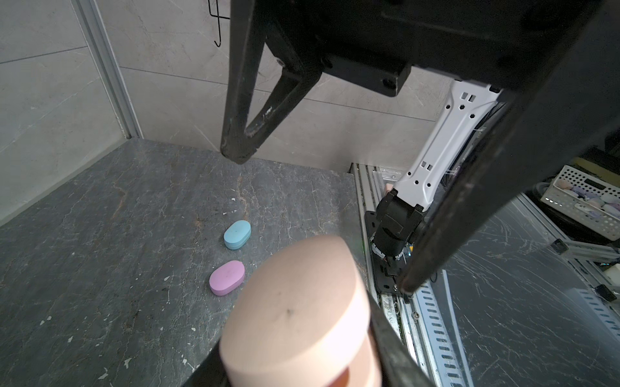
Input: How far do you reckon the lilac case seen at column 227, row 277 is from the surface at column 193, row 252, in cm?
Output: Approx. 10.4 cm.
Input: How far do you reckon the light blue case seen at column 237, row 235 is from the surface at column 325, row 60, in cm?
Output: Approx. 37.9 cm.
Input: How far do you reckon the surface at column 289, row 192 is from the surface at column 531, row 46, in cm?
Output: Approx. 54.3 cm.
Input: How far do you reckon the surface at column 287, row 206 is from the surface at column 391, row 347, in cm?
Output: Approx. 49.0 cm.
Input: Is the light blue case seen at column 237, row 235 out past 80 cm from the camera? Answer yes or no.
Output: No.
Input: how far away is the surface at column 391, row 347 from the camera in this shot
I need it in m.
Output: Approx. 0.062 m.
